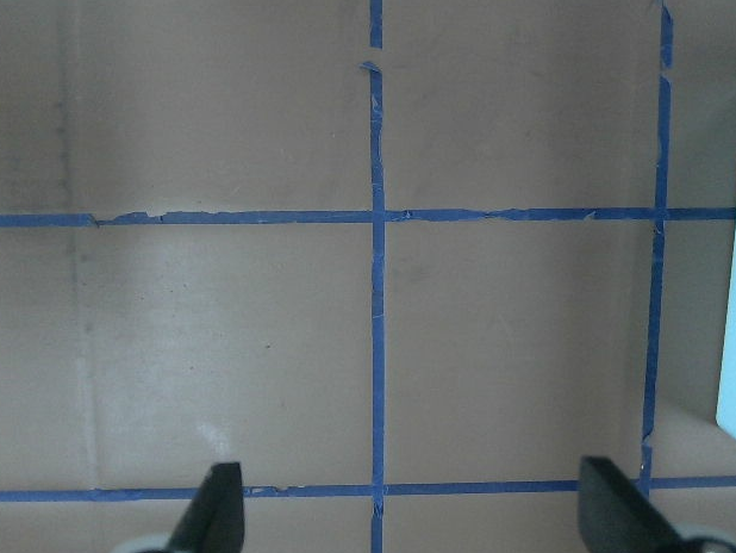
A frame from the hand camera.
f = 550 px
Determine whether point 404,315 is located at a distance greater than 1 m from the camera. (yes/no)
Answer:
no
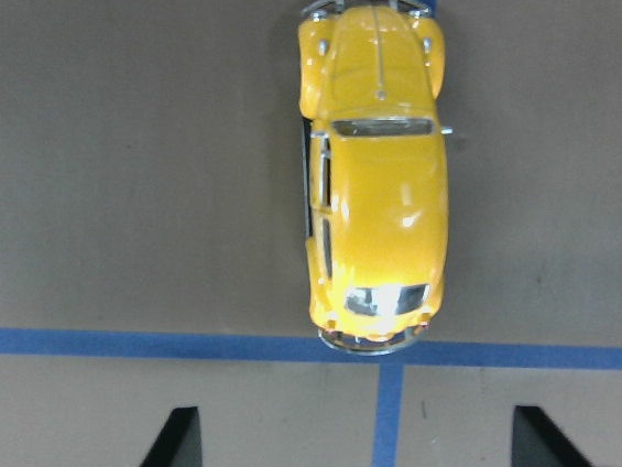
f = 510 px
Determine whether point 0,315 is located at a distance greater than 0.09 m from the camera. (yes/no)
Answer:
yes
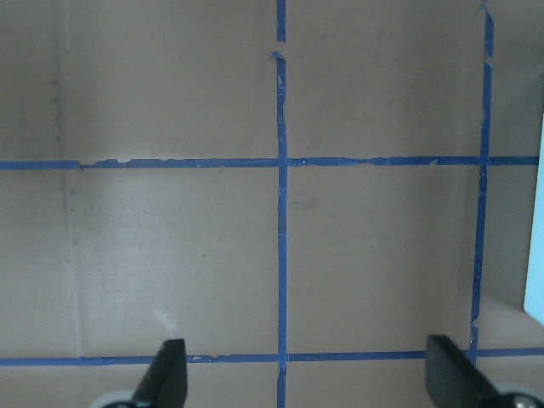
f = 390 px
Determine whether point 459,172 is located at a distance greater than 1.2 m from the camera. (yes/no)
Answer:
no
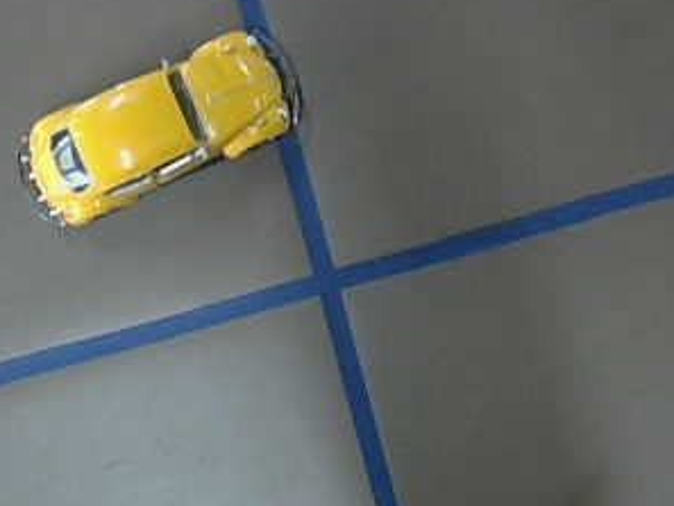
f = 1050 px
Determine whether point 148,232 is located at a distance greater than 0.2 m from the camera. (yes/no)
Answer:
yes
